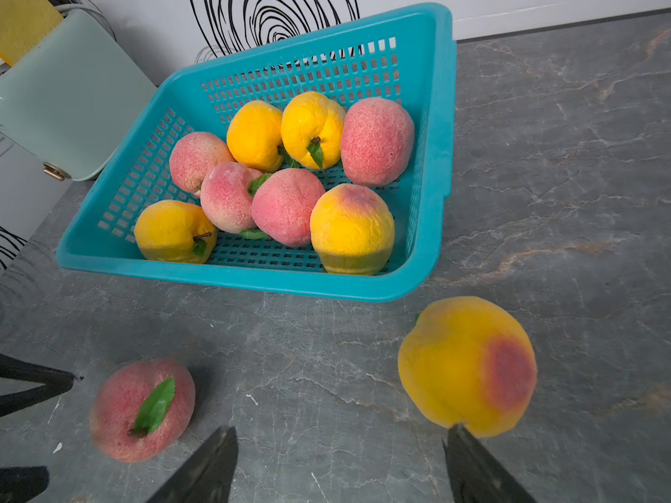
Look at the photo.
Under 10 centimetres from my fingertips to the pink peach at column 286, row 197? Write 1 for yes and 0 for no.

0

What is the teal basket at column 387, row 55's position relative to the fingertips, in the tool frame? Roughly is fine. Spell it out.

right four centimetres; up twelve centimetres; forward twenty-eight centimetres

